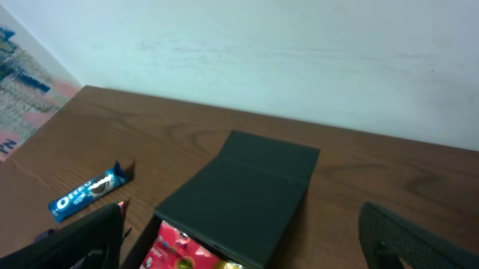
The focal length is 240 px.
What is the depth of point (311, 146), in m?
0.482
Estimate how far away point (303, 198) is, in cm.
42.1
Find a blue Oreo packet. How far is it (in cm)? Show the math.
Position in the image: (103, 183)
Edges: (83, 185), (93, 201)
Size in pixels = √((93 − 83)² + (201 − 185)²) = 19 px
True size ≈ 4.2 cm
Depth = focal length × true size ÷ size in pixels = 240 × 4.2 ÷ 19 = 53.1 cm
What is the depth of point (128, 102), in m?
0.765
